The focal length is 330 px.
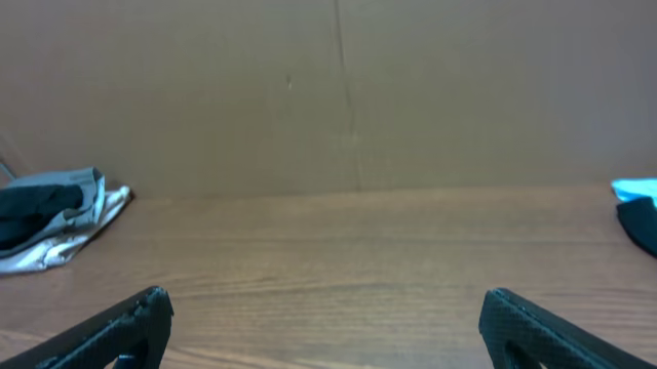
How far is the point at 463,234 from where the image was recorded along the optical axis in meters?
0.489

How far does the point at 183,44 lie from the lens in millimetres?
591

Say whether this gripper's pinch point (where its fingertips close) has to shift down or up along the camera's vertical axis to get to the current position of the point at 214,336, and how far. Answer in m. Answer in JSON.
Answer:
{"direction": "down", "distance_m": 0.148}

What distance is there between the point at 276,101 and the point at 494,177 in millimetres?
415

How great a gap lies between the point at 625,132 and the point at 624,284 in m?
0.282

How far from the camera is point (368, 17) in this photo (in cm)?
51.4

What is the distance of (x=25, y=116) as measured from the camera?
747 millimetres

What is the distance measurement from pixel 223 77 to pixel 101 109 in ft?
0.989

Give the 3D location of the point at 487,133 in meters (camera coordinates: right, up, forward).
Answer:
(0.273, 0.083, 0.561)

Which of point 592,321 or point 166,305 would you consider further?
point 592,321

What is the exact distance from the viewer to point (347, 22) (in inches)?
20.59

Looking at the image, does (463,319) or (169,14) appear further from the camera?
(169,14)

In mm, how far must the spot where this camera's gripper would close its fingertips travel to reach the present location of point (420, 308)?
326

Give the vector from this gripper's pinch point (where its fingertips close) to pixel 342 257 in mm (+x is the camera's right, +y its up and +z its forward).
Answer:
(25, -74, 392)

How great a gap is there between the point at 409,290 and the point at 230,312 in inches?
8.94

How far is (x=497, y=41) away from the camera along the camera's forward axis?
1.624ft

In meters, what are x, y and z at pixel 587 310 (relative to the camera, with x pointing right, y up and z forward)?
(0.274, -0.133, 0.344)

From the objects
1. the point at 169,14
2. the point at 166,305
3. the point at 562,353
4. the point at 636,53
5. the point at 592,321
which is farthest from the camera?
the point at 169,14

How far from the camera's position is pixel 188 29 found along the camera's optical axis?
22.66 inches

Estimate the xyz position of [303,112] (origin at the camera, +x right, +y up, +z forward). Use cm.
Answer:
(-4.0, 12.9, 60.8)

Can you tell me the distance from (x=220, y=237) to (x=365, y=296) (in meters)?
0.300

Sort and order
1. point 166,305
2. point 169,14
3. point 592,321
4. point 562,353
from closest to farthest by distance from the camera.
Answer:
1. point 562,353
2. point 166,305
3. point 592,321
4. point 169,14

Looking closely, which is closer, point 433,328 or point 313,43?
point 433,328

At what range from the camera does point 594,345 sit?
6.0 centimetres

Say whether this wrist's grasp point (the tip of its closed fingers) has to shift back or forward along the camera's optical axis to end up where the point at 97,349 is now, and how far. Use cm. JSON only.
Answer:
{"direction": "back", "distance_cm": 2.9}

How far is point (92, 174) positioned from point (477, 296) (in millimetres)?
768

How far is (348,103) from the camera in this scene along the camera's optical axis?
58.4 cm
